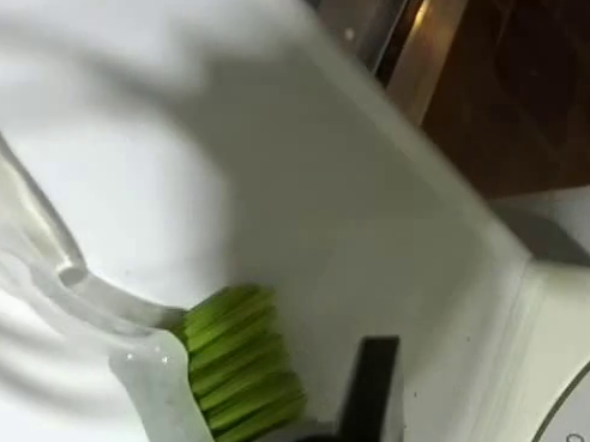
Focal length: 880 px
The range from the camera to the brush located at (107, 314) is 14.0in.
The spot at (167, 291) and the spot at (280, 8) are 5.7in apart.
From the lens, the green bristles located at (238, 374) is about 15.1in away.
